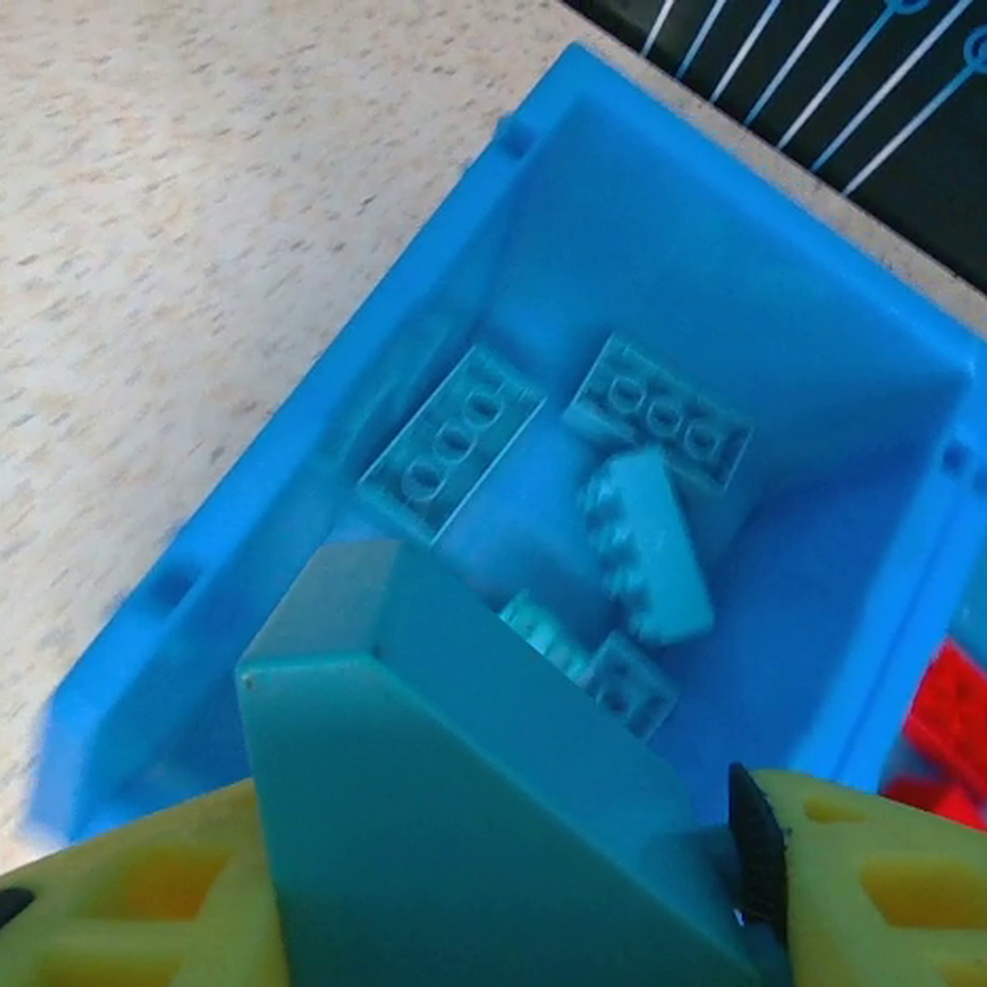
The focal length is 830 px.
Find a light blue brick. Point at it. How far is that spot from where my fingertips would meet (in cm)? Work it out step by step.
Where the fingertips would meet: at (554, 808), depth ≈ 9.3 cm
Light blue brick: at (635, 516), depth ≈ 27.6 cm
Ahead = object depth − fingertip depth = 27.6 − 9.3 = 18.3 cm
Right of the fingertips ≈ 3.0 cm
Down from the fingertips ≈ -3.1 cm
Total distance = √(ahead² + right² + down²) = √(18.3² + 3.0² + (-3.1)²) = 18.8 cm
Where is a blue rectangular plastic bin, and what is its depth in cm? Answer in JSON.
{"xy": [873, 523], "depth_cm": 22.3}
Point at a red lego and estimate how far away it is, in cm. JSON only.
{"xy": [962, 723], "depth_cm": 30.0}
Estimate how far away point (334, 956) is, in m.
0.066
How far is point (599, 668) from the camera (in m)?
0.271
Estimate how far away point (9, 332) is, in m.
0.274
